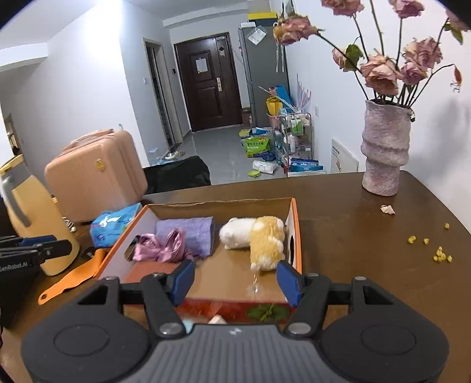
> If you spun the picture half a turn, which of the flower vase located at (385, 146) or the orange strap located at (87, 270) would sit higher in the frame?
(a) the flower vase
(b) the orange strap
(b)
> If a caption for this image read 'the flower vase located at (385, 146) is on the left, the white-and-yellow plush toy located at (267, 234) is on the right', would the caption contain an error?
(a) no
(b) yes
(b)
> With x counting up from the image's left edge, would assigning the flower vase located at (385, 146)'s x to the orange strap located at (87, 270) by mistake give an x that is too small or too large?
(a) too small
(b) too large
(b)
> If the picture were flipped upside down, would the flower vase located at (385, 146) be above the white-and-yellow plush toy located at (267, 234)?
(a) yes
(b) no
(b)
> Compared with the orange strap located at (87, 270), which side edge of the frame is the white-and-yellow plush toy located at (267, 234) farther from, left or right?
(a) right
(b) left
(b)
